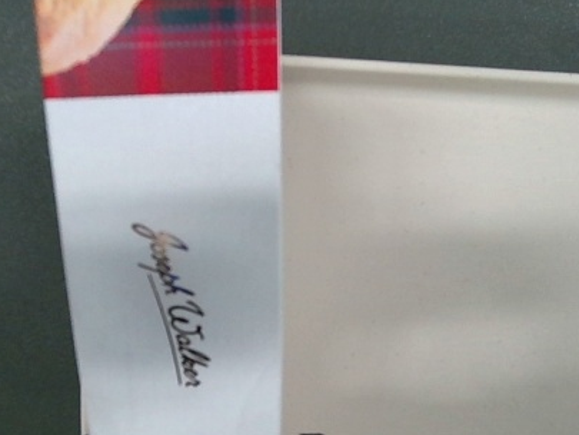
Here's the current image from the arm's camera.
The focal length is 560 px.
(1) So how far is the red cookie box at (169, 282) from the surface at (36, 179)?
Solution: 11.4 cm
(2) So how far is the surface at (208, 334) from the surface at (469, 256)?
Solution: 14.3 cm
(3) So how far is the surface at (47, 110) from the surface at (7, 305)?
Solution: 12.8 cm
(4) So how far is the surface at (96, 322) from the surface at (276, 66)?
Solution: 6.6 cm
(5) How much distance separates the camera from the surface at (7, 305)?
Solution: 20.6 cm
